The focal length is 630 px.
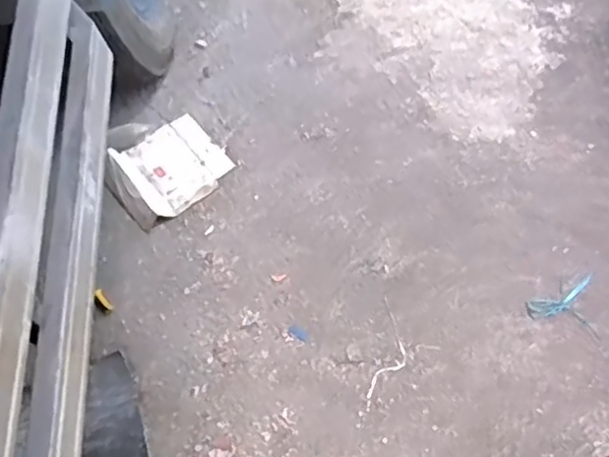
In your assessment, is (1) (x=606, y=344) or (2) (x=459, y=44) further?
(2) (x=459, y=44)

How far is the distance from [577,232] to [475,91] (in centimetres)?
63.6

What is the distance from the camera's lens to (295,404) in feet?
5.26

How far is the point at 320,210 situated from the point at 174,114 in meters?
0.64

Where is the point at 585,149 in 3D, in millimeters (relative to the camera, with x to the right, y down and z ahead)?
(927, -259, 2034)

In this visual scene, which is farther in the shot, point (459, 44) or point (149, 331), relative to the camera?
point (459, 44)

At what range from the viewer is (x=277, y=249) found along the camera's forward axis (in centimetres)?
188.7

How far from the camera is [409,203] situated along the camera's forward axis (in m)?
1.94

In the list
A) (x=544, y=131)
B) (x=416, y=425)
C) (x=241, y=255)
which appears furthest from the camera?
(x=544, y=131)

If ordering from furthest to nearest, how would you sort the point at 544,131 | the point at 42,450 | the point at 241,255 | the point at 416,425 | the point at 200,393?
the point at 544,131 > the point at 241,255 > the point at 200,393 > the point at 416,425 > the point at 42,450

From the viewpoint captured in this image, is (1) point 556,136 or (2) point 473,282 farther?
(1) point 556,136

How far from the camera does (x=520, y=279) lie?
1738 mm

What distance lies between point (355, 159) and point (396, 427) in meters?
0.88

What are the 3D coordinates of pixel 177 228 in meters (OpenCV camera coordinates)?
(-0.372, 0.010, 2.002)

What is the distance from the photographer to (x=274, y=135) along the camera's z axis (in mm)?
2137

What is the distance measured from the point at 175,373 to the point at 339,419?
47.3 centimetres

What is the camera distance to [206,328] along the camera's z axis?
1.79 meters

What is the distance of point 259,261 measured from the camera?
6.138 ft

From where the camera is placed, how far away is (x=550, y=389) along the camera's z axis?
5.030 feet

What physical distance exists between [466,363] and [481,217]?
1.625ft

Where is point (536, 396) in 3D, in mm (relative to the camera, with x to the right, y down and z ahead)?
(603, 431, 1530)

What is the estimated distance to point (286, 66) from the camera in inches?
90.96

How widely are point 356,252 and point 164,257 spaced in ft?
1.86
